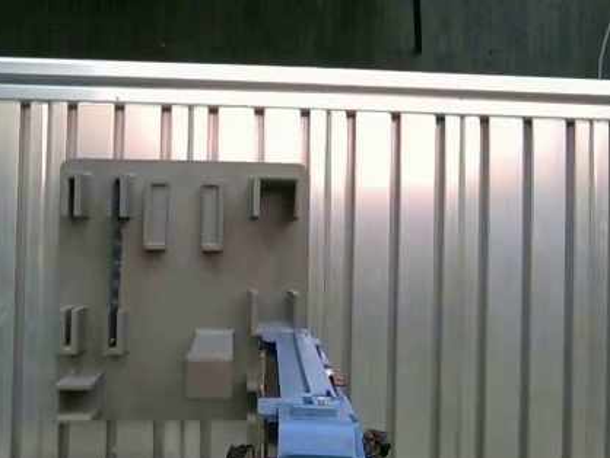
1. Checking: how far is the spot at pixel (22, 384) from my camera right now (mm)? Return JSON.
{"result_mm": 465}
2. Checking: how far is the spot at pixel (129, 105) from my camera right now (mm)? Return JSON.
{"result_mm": 479}
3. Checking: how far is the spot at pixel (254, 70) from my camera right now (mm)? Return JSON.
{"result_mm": 493}
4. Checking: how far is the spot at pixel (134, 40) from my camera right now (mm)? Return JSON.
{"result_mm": 1260}
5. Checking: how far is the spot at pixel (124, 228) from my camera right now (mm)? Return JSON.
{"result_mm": 466}
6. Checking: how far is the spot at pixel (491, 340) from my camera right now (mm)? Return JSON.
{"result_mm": 514}
